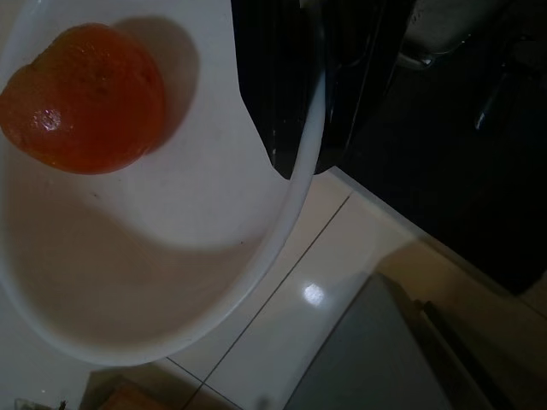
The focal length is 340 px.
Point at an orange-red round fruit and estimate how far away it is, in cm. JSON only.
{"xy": [82, 108], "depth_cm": 11.6}
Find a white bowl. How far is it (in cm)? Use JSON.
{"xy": [126, 262], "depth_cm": 13.6}
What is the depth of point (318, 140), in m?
0.073
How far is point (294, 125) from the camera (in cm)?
7.2
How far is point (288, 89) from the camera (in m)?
0.066
